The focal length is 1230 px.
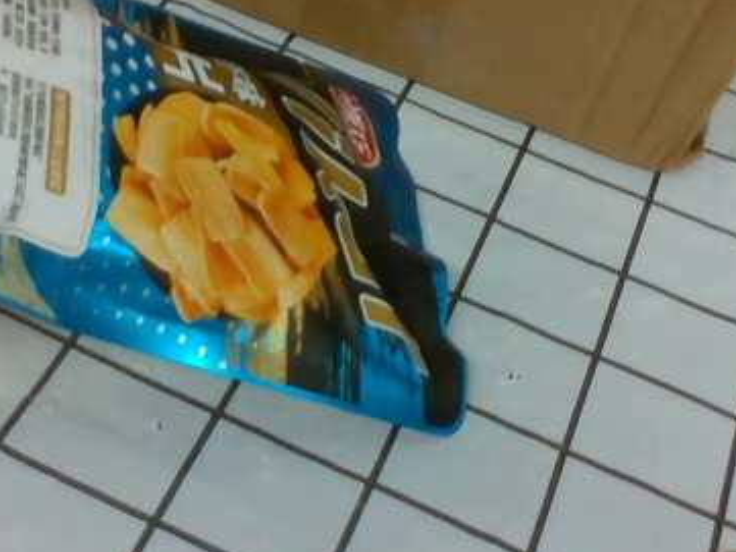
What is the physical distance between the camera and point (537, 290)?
16.24 inches

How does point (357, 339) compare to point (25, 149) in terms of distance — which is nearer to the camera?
point (25, 149)

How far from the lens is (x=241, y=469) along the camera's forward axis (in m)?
0.34

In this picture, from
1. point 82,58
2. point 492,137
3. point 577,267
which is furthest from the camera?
point 492,137

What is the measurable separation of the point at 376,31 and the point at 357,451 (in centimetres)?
16.9

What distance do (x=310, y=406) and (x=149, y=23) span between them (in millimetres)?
124

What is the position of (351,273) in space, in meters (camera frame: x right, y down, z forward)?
(-0.005, -0.001, 0.357)

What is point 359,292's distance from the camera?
35.6 cm

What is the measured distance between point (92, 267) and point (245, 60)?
11.1 cm

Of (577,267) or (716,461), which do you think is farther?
(577,267)

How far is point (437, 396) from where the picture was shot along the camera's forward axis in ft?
1.19

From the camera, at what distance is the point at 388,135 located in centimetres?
43.9

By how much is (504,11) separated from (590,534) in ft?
0.59

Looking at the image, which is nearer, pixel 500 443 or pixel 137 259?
pixel 137 259

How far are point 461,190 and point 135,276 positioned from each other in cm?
15.4

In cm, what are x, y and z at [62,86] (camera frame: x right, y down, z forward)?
(-8.1, -5.0, 32.5)

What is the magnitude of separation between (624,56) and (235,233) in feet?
0.53

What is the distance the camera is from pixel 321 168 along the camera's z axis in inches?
14.85

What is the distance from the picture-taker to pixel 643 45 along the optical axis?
1.368 ft

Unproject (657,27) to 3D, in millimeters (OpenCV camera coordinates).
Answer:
(93, -80, 410)

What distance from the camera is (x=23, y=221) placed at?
302mm

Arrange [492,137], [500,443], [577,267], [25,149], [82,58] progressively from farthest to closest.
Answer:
[492,137] > [577,267] > [500,443] > [82,58] > [25,149]

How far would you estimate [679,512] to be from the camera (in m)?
0.37
